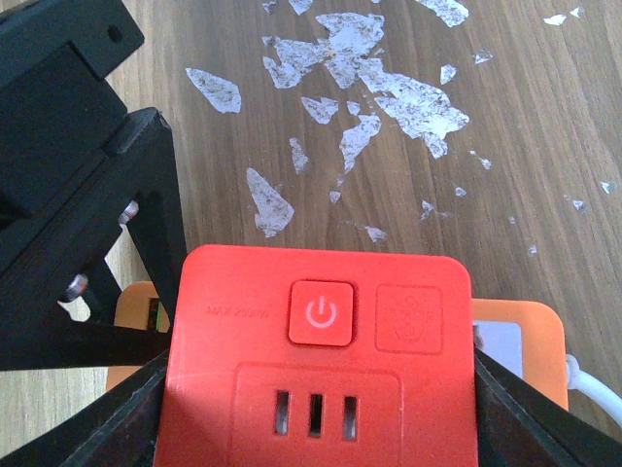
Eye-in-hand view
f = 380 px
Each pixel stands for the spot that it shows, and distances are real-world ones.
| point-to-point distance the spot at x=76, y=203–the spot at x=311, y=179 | 11 cm |
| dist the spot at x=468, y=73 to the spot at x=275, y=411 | 17 cm |
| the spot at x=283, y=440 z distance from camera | 7 cm |
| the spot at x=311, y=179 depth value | 18 cm |
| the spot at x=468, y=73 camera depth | 18 cm |
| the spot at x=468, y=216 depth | 17 cm |
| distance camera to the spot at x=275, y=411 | 7 cm |
